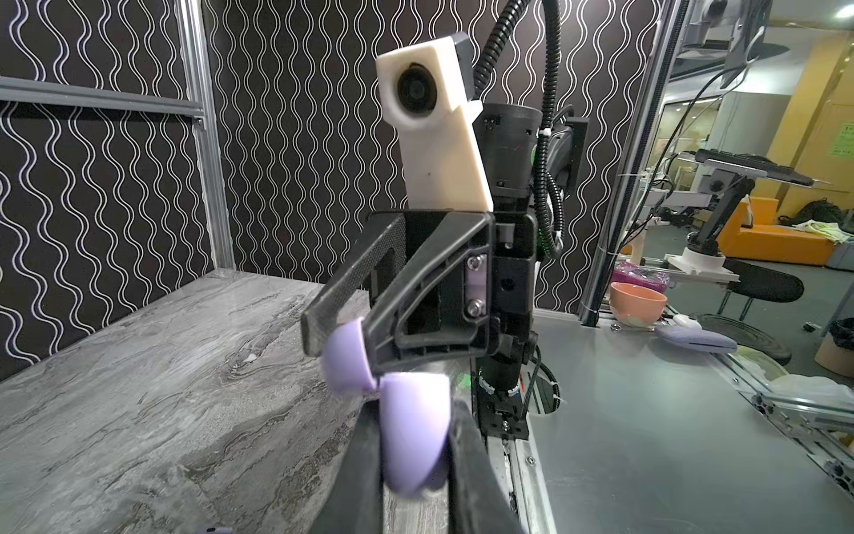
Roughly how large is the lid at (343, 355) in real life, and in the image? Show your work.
Real size ≈ 2.0 cm
Endpoints: (337, 327), (353, 394)
Size in the image = √((353 − 337)² + (394 − 327)²) = 69 px
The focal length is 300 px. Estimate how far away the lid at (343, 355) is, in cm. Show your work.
Distance = focal length × real size / size in the image = 300 × 2.0 / 69 = 8.7 cm
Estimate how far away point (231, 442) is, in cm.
39.9
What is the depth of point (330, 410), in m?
0.456
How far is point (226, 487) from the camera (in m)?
0.349
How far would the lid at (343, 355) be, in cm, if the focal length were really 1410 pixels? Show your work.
Distance = focal length × real size / size in the image = 1410 × 2.0 / 69 = 40.9 cm
